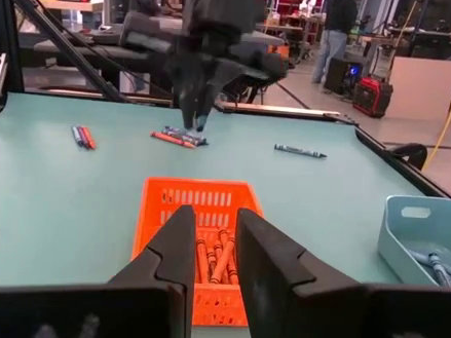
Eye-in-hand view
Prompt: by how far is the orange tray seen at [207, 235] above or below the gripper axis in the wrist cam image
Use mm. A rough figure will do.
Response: down by 136

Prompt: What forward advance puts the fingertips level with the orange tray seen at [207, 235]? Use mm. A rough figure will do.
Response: 208

